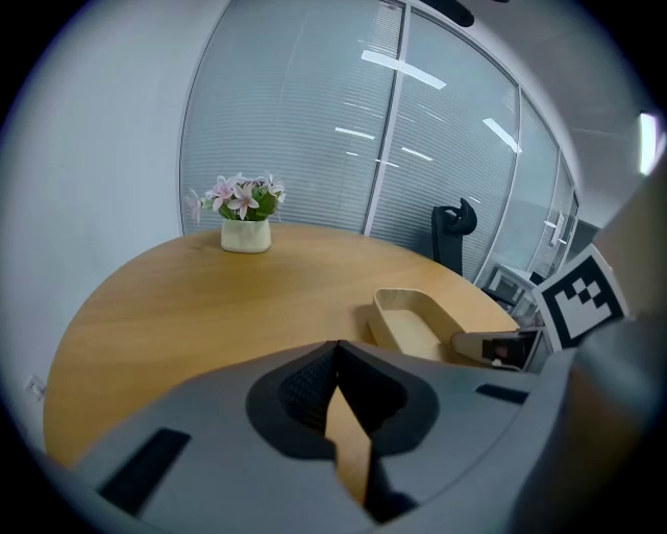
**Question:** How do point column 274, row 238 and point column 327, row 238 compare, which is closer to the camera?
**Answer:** Point column 274, row 238 sits closer.

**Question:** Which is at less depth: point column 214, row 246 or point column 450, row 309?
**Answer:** point column 450, row 309

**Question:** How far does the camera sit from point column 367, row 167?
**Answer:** Depth: 673 millimetres.

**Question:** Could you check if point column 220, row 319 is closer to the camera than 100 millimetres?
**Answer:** no

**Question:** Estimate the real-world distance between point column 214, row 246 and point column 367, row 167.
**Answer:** It comes to 713 millimetres.

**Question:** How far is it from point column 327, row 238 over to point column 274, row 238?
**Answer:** Close to 197 millimetres.

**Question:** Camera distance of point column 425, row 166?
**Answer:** About 680 millimetres.

